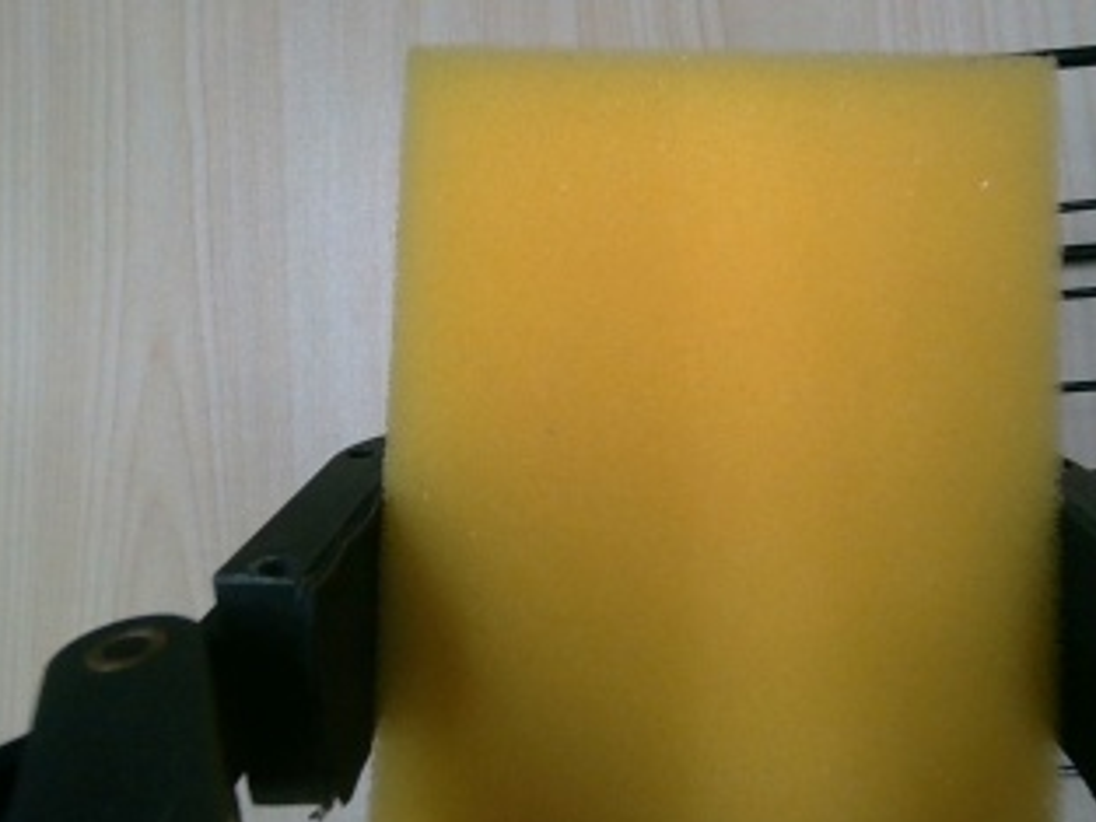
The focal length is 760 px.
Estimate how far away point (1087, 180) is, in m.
0.182
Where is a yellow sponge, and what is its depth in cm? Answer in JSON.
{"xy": [726, 463], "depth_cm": 7.0}
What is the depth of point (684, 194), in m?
0.070
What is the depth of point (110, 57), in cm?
21.2
